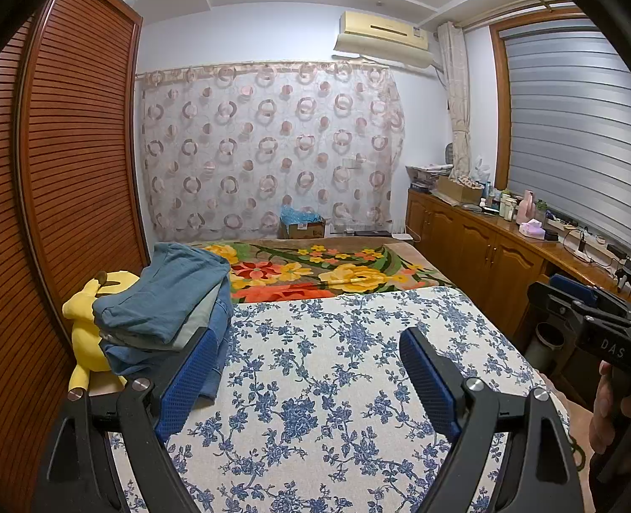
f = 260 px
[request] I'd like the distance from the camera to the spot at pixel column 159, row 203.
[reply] 188 cm
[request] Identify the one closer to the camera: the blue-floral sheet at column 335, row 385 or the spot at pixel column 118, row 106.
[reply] The blue-floral sheet at column 335, row 385
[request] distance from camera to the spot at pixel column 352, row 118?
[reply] 192 cm
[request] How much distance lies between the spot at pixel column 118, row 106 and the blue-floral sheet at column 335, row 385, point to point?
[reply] 127 cm
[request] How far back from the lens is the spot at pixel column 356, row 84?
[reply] 181 cm
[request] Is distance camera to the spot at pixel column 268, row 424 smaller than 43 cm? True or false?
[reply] True
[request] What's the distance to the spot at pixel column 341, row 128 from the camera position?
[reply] 194 cm
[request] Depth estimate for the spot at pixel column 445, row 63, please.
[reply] 162 cm
